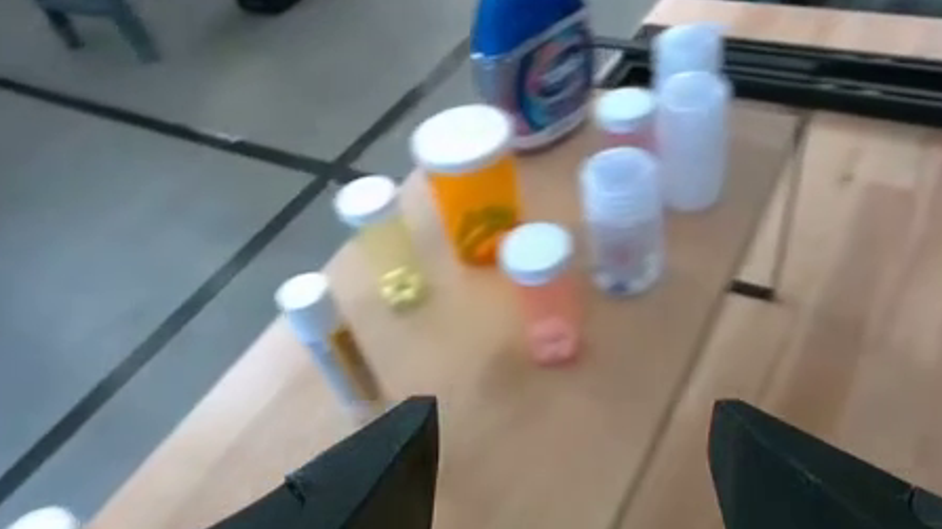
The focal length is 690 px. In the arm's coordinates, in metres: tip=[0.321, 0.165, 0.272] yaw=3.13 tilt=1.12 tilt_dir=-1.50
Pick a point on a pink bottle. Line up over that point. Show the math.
Pink bottle: pixel (536, 245)
Going straight down, the gripper lands: below the image
Error right in the image ≈ -0.020 m
Error up in the image ≈ 0.137 m
Image right, in the arm's axes = (cos(yaw), sin(yaw)) = (cos(3.13), sin(3.13)) = (-1.000, 0.012)
Image up, in the arm's axes = (-sin(yaw), cos(yaw)) = (-0.012, -1.000)
Move = error right · image right + error up · image up = -0.020 · (-1.000, 0.012) + 0.137 · (-0.012, -1.000) = (0.018, -0.137) m
Target = tip + move = (0.321, 0.165) + (0.018, -0.137) = (0.339, 0.028) m
Distance to move = √(0.018² + (-0.137)²) = 0.138 m
Lined up before moving (within 0.02 m)? 0.138 ≥ 0.02, so no
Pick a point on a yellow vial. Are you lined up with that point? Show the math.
Yellow vial: pixel (367, 199)
Going straight down, the gripper lands: below the image
Error right in the image ≈ -0.093 m
Error up in the image ≈ 0.180 m
Image right, in the arm's axes = (cos(yaw), sin(yaw)) = (cos(3.13), sin(3.13)) = (-1.000, 0.012)
Image up, in the arm's axes = (-sin(yaw), cos(yaw)) = (-0.012, -1.000)
Move = error right · image right + error up · image up = -0.093 · (-1.000, 0.012) + 0.180 · (-0.012, -1.000) = (0.091, -0.181) m
Target = tip + move = (0.321, 0.165) + (0.091, -0.181) = (0.412, -0.016) m
Distance to move = √(0.091² + (-0.181)²) = 0.203 m
Lined up (within 0.02 m)? 0.203 ≥ 0.02, so no
